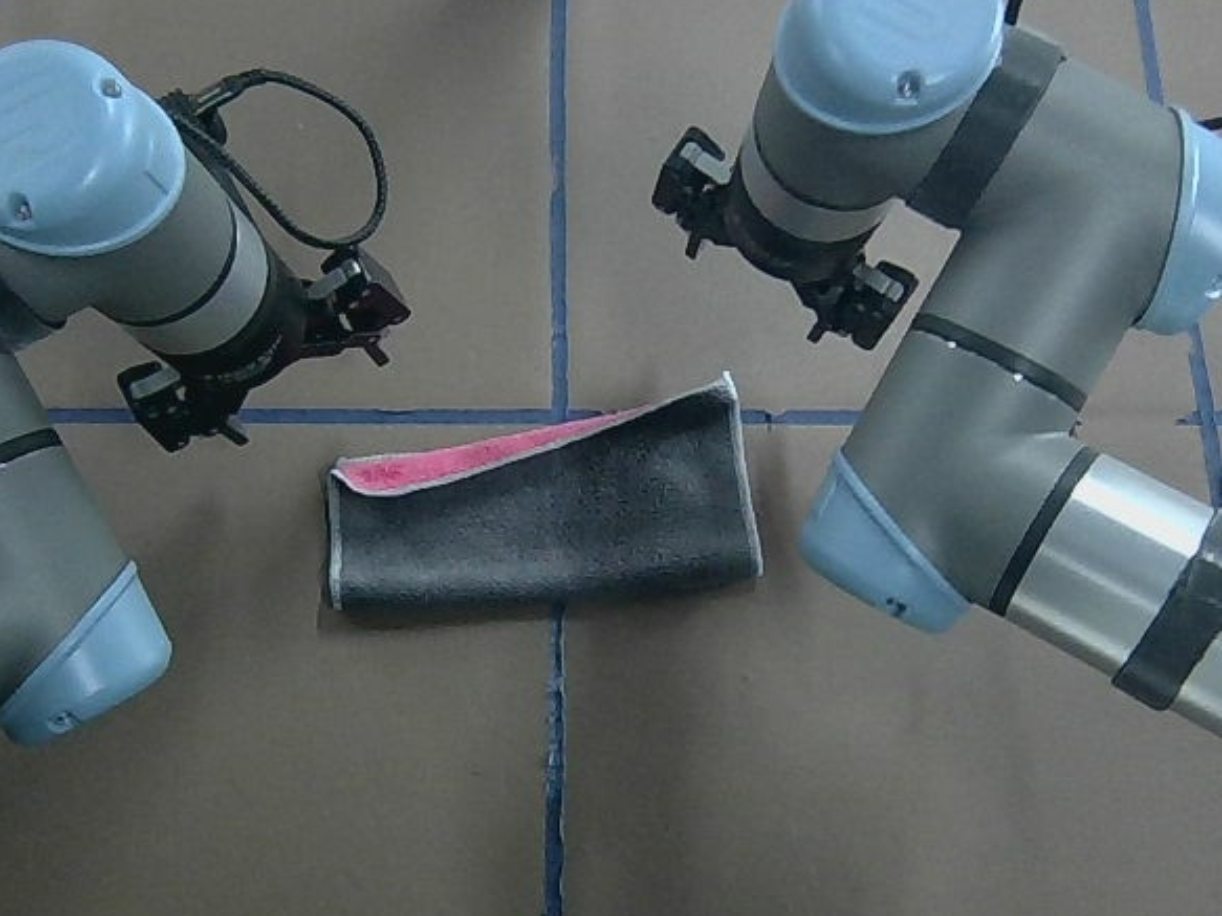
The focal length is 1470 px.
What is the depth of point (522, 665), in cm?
83.9
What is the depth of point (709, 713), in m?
0.832
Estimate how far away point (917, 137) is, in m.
0.550
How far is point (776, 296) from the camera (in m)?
0.929
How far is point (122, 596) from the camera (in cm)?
58.8
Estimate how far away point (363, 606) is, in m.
0.845
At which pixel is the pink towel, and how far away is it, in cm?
(652, 493), 87.7 cm
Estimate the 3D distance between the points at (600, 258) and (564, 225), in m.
0.033
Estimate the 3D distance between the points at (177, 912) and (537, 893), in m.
0.195
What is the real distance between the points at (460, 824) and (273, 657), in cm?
14.9
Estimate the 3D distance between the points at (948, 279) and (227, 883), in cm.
49.2
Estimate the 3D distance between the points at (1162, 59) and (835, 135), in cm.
54.3
